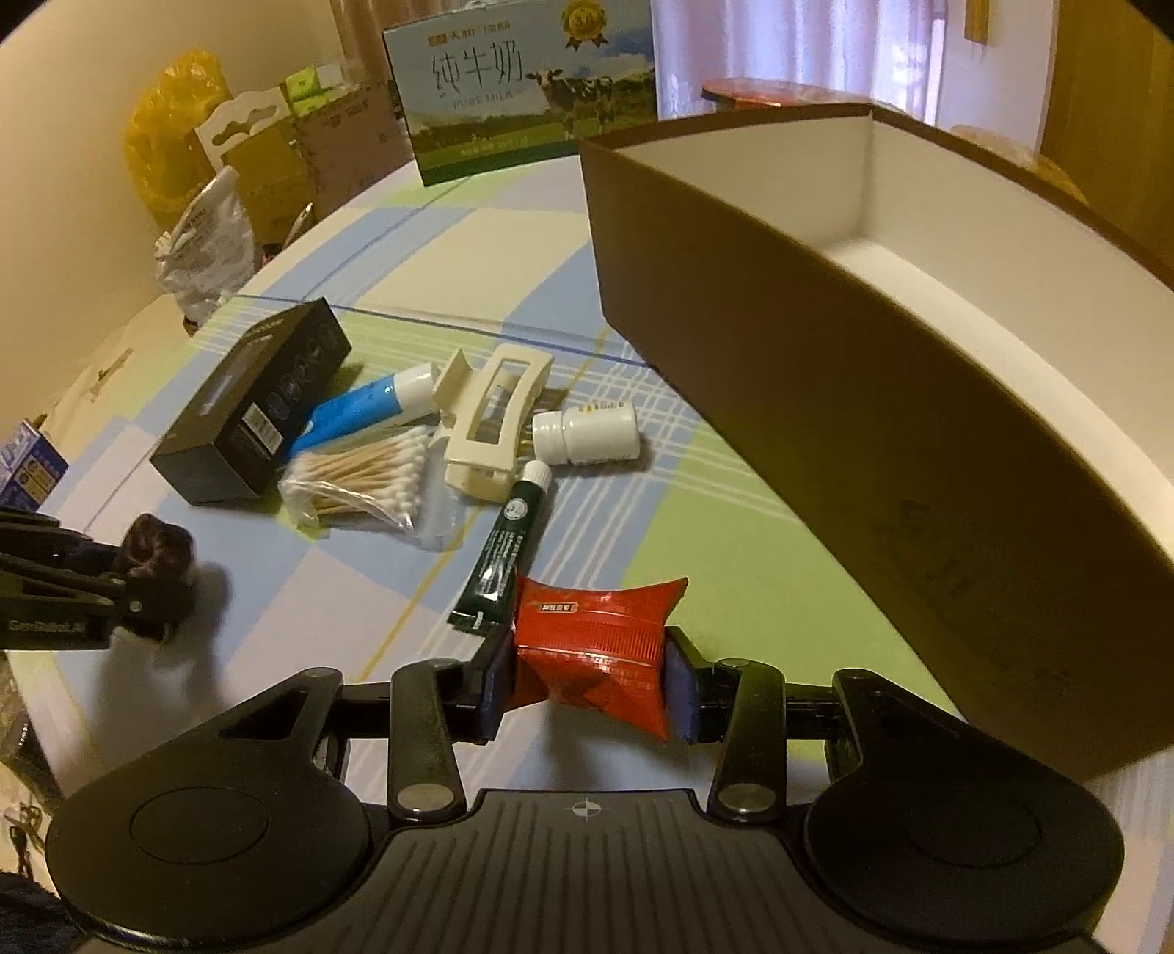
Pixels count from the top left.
Of the two, the dark green tube and the milk carton box at (521, 80), the one nearest the camera is the dark green tube.
The physical width of the white bottle comes out to 1 inch.
Between the red foil packet at (594, 649) and the milk carton box at (521, 80), the distance is 23 inches.
From the lens, the plastic bag is about 36 inches away.
Comparing the white bottle with the large brown box at (829, 410), the object at greater depth is the white bottle.
